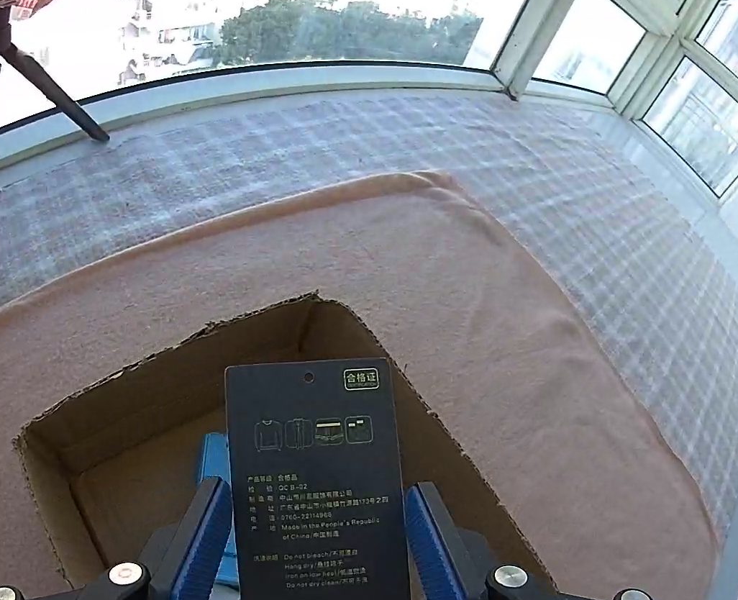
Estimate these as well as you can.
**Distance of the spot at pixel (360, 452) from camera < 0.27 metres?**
Yep

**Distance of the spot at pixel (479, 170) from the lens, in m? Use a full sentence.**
From where the picture was taken, the spot at pixel (479, 170) is about 0.510 metres away.

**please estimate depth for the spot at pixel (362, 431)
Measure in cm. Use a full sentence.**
Relative to the camera, the spot at pixel (362, 431) sits at a depth of 12.5 centimetres.

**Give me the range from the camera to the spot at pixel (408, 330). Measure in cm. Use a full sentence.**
Measured from the camera, the spot at pixel (408, 330) is 31.3 centimetres away.

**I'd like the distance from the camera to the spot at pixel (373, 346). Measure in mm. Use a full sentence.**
Seen from the camera, the spot at pixel (373, 346) lies at a depth of 215 millimetres.

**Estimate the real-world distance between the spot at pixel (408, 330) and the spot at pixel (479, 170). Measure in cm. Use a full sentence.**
Between the spot at pixel (408, 330) and the spot at pixel (479, 170), the distance is 28.8 centimetres.

